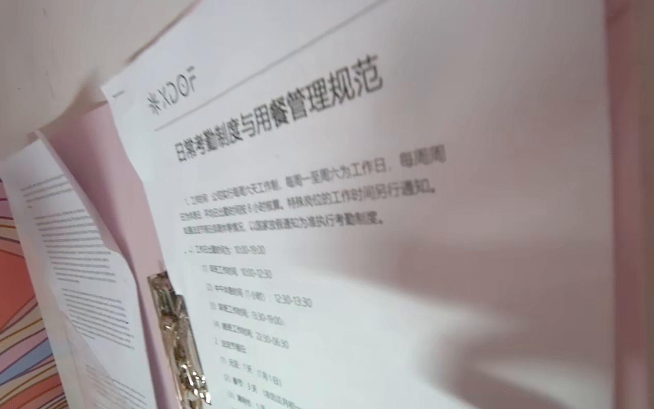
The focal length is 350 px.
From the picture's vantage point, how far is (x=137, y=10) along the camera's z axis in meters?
0.184

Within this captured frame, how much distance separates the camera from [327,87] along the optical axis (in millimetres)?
118

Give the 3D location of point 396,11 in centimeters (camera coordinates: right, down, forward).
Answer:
(1.8, -4.8, 10.1)

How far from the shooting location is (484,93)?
9.2 cm

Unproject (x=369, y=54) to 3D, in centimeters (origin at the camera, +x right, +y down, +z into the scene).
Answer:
(1.2, -4.0, 10.7)

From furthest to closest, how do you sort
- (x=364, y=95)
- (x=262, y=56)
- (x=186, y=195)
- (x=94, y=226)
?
(x=94, y=226) → (x=186, y=195) → (x=262, y=56) → (x=364, y=95)

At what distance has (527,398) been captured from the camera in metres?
0.097

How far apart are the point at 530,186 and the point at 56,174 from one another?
35.9 centimetres

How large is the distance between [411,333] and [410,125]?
0.063 meters

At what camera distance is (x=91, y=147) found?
0.254m

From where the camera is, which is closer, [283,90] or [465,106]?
[465,106]

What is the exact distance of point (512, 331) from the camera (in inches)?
3.83

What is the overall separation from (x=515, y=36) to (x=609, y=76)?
2.1 cm

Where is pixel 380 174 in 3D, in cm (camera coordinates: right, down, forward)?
(1.6, -0.8, 11.2)

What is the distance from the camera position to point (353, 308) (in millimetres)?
127

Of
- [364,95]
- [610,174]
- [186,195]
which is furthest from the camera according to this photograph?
[186,195]

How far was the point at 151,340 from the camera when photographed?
251mm

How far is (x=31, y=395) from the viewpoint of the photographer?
558 mm

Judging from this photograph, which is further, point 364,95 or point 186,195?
point 186,195

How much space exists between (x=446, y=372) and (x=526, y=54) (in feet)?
0.288

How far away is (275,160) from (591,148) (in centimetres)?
9.7

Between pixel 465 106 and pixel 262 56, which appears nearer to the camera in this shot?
pixel 465 106

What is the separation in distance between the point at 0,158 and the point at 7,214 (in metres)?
0.129
